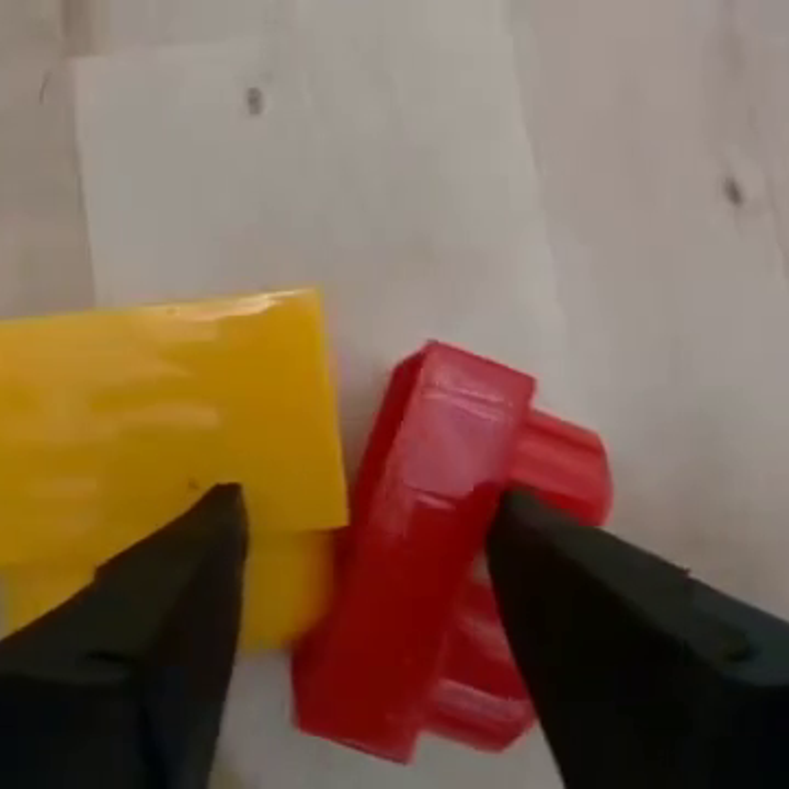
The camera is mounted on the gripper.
Q1. With scissors working up from the picture's bottom, which of the red block at [417, 559] or the yellow block at [132, 428] do they reach first?
A1. The red block

Q2. Imagine wiping the image blank with a sideways stroke beginning at the right border. Does the yellow block at [132, 428] vanish ahead of the centre point?
A2. No

Q3. If a tracker's offset is estimated x minus true x (rightward positive), and it put the estimate on the red block at [417, 559] when the truth was the yellow block at [132, 428], is the offset negative or positive?
A3. Positive

